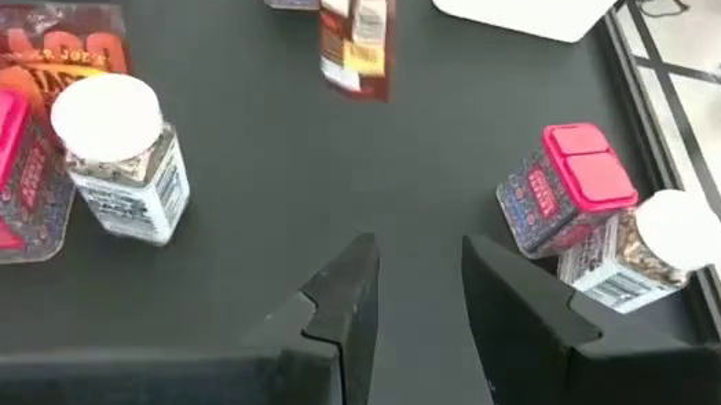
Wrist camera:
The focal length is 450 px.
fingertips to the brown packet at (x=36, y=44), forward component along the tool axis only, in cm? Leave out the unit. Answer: 13.6
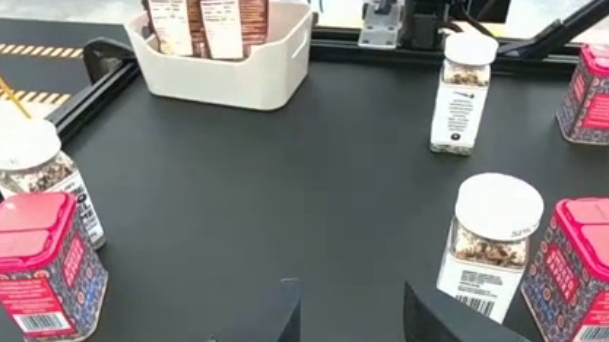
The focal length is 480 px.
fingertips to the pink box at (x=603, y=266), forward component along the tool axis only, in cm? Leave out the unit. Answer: 13.7
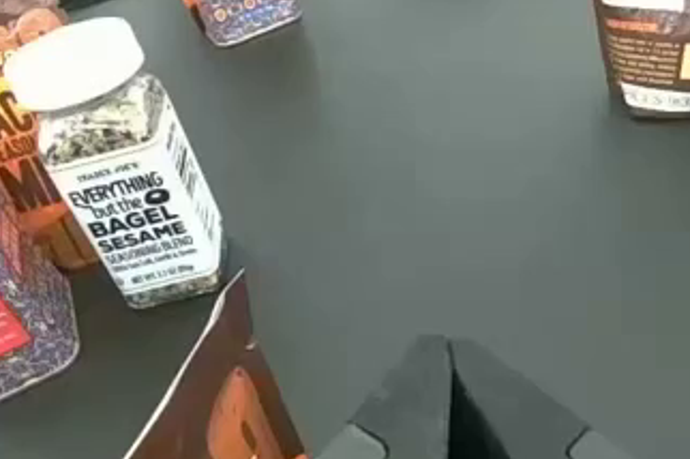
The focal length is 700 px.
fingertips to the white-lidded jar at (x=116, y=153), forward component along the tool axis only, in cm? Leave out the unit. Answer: 14.1
